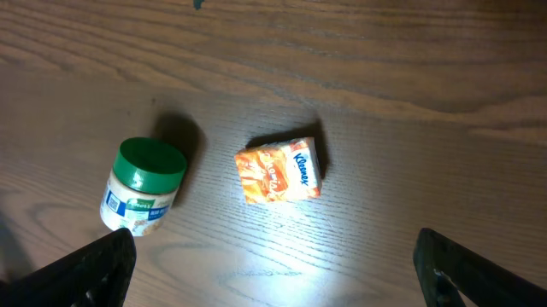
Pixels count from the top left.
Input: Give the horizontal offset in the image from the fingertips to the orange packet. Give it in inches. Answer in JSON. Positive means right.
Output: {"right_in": 0.2}
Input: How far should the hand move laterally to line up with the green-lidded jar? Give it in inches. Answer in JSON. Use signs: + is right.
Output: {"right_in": -4.4}
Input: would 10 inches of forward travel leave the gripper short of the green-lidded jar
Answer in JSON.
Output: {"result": false}
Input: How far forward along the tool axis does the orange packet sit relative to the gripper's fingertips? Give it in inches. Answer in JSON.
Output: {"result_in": 5.8}
